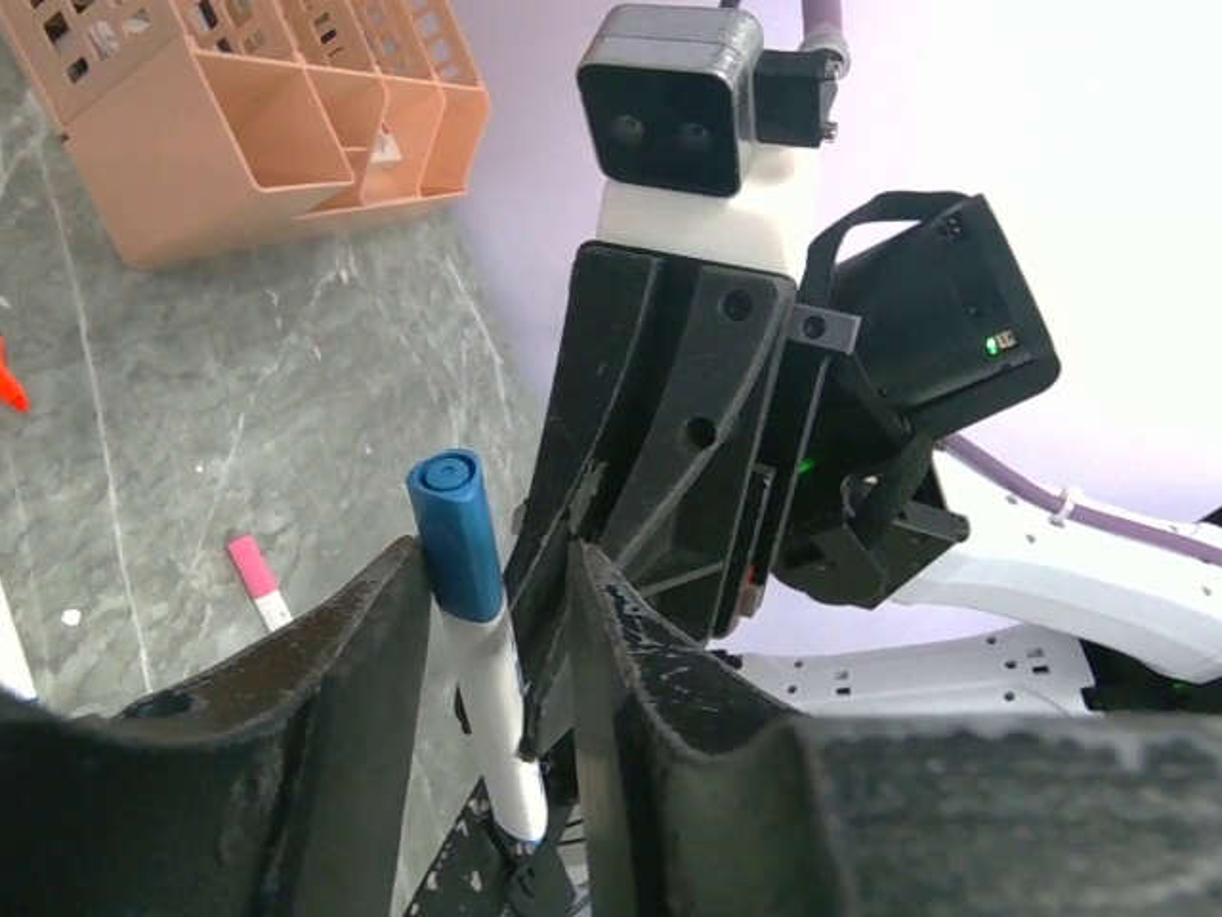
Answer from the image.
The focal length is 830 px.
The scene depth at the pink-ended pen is 39.7 cm.
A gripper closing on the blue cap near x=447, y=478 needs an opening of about 1.2 cm.
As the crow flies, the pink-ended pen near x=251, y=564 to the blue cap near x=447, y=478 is 29.9 cm.
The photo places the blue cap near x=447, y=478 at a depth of 12.8 cm.
